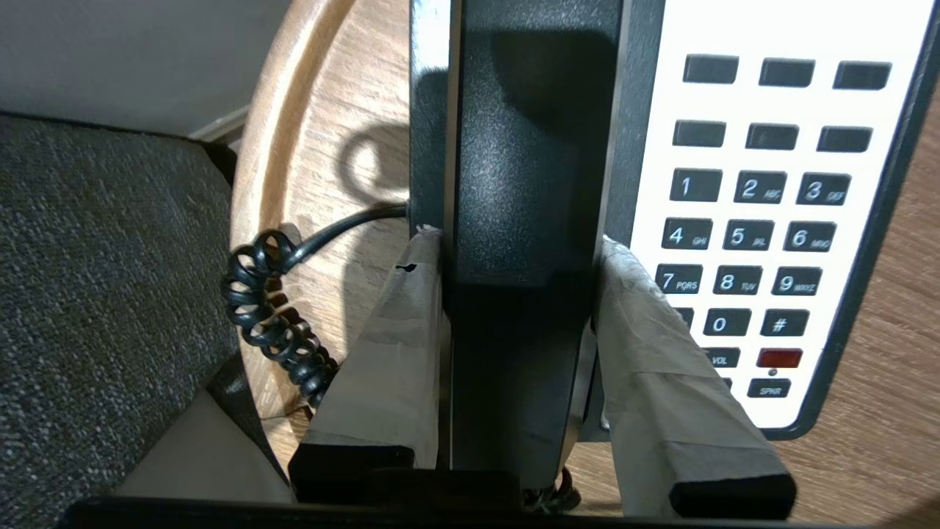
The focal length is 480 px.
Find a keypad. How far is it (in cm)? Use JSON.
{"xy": [687, 234], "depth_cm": 15.3}
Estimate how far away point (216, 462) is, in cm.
44.0
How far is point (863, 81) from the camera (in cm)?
13.7
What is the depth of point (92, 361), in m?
0.317
